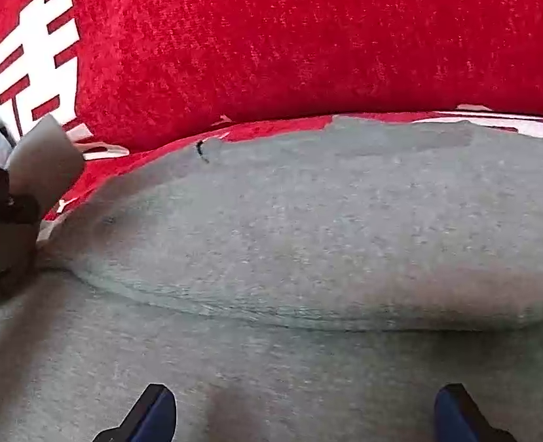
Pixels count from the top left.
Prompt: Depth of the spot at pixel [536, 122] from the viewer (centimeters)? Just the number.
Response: 25.8

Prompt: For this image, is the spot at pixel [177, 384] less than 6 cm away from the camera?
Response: no

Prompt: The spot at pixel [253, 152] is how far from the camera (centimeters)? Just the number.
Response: 32.1

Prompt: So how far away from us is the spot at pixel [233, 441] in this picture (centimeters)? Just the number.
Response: 12.3

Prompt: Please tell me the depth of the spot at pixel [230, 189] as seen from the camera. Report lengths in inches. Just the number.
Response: 10.5

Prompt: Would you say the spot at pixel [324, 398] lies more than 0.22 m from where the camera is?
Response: no

